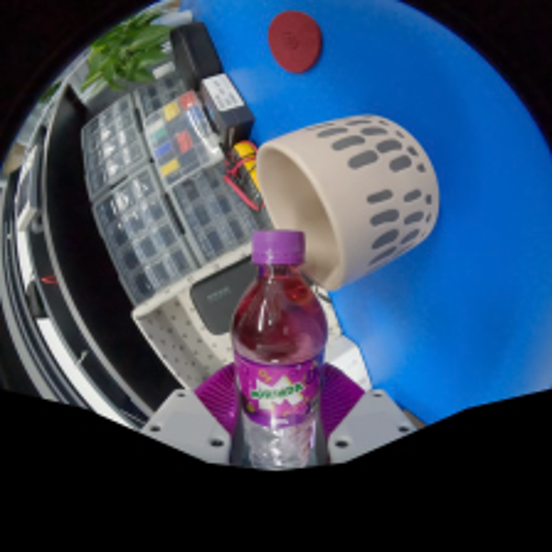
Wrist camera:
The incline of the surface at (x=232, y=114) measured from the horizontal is 87 degrees.
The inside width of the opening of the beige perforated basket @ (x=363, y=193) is 90 millimeters.
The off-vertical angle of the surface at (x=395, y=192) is 3 degrees.
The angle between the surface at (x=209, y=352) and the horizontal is 90 degrees.
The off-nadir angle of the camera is 82 degrees.
